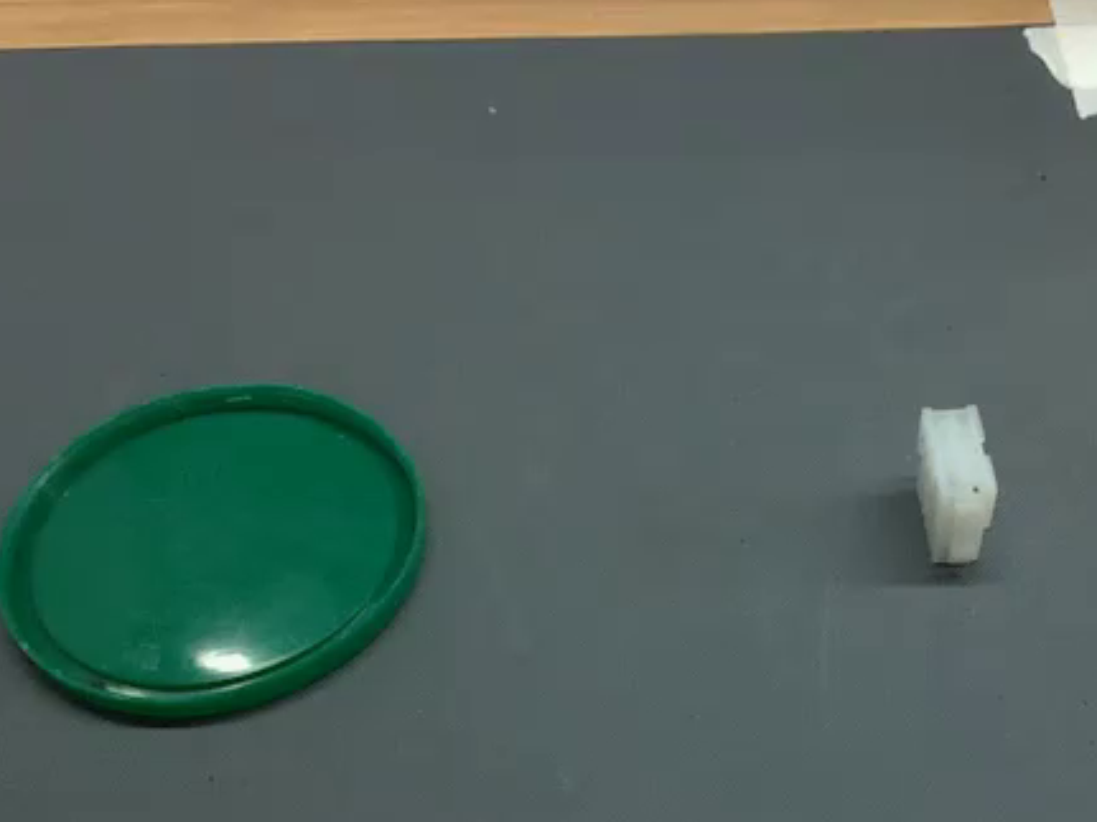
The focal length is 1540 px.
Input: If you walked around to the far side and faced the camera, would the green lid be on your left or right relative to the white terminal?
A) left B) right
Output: B
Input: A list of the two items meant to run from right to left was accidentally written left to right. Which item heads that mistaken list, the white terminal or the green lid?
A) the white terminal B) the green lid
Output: B
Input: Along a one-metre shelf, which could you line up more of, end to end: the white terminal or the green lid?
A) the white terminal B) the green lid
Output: A
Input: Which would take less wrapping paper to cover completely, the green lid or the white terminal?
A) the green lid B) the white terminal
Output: B
